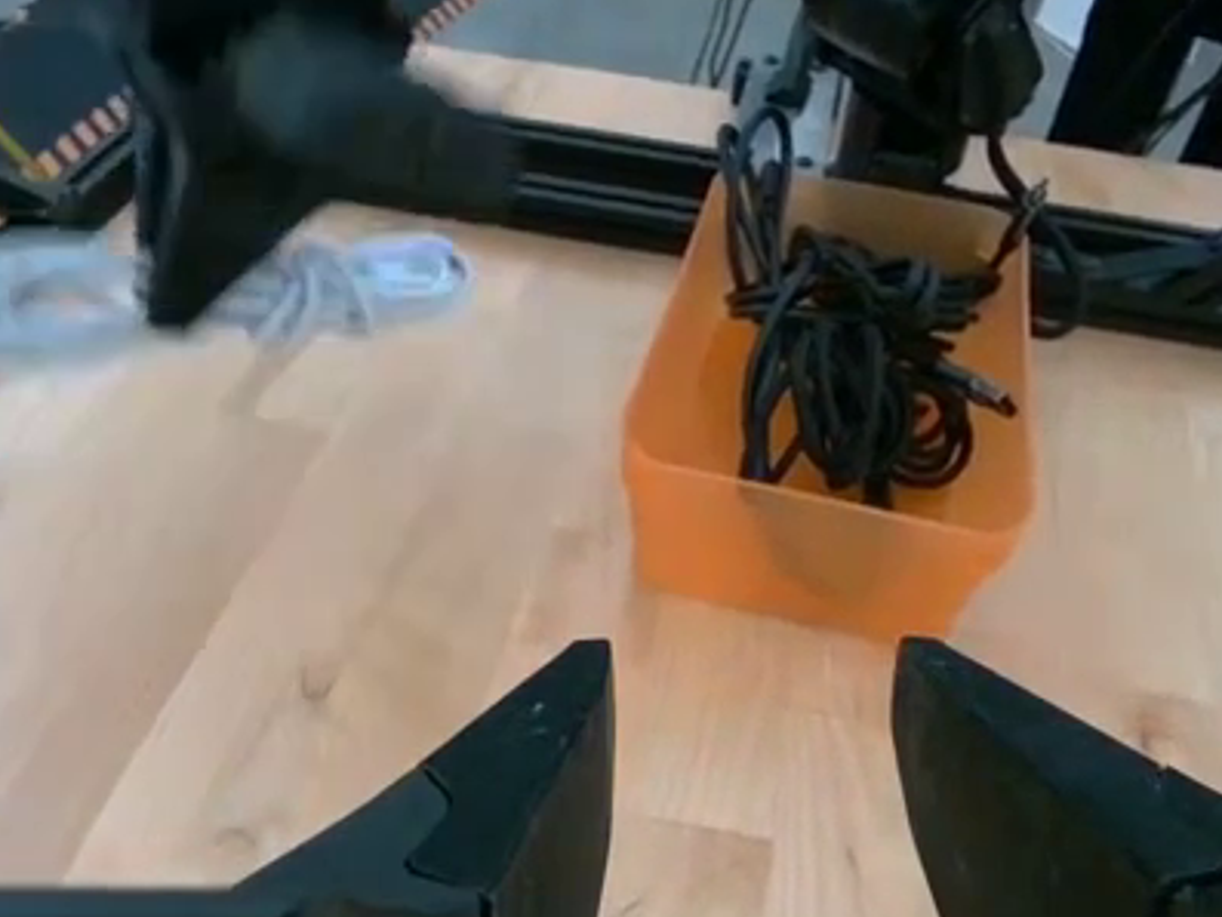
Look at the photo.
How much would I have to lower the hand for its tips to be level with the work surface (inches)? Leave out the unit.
7.1
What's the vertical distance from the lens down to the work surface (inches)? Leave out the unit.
10.9
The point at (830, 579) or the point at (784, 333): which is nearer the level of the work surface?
point at (830, 579)
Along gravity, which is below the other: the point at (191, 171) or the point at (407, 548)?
point at (407, 548)
